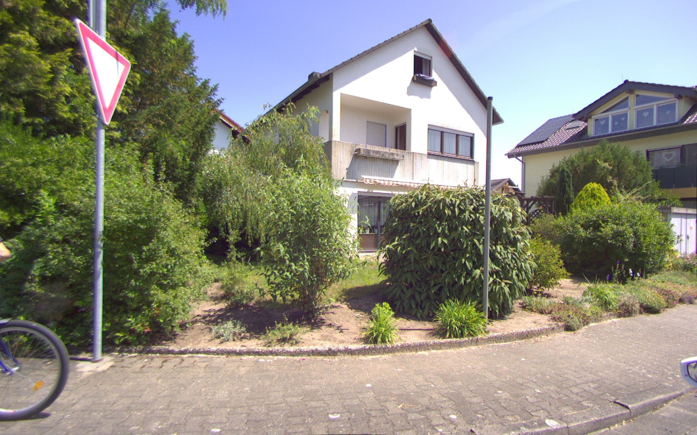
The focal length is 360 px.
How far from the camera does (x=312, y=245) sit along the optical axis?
15.1 feet

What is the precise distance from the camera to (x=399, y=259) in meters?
5.50

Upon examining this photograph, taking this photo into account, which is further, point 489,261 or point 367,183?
point 367,183

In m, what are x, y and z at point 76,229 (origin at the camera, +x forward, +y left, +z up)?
(3.74, 2.88, -0.09)

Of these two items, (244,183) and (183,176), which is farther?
(244,183)

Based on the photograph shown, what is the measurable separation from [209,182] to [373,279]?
19.3 ft

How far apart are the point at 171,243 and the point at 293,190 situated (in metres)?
1.54

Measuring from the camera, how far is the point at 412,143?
13550mm

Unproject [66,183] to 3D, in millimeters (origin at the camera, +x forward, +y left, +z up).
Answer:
(4308, 3434, 420)

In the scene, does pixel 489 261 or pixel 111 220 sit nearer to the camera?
pixel 111 220

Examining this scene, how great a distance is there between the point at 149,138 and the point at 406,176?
8.69m

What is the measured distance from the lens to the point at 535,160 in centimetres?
2657

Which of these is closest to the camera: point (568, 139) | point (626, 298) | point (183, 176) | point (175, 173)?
point (626, 298)

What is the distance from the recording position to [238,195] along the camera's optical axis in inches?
363

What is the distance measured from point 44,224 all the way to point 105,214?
40.3 inches

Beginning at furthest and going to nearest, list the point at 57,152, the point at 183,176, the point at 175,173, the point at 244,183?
1. the point at 244,183
2. the point at 183,176
3. the point at 175,173
4. the point at 57,152

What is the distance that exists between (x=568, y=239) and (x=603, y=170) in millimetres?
8866

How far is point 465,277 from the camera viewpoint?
4.94 meters

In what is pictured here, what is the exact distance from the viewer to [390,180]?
12.6 meters

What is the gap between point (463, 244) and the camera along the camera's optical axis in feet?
16.5

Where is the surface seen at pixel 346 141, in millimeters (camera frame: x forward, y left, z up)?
(11902, 167, 2526)

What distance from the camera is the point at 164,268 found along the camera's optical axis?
3.80 metres

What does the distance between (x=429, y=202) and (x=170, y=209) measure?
335cm
